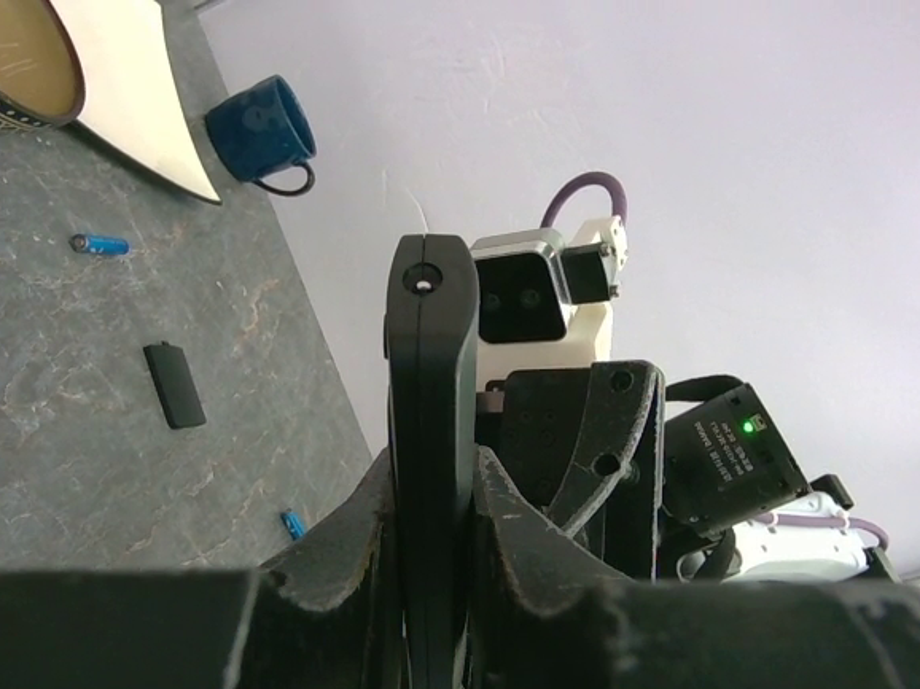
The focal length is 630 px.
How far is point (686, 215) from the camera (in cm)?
76.0
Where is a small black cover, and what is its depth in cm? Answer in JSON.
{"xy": [167, 362], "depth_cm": 41.0}
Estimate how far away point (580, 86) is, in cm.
75.4
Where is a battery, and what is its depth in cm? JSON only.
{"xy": [96, 245], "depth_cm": 37.9}
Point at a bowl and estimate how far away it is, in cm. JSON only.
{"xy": [3, 67], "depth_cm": 30.8}
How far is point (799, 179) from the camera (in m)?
0.74
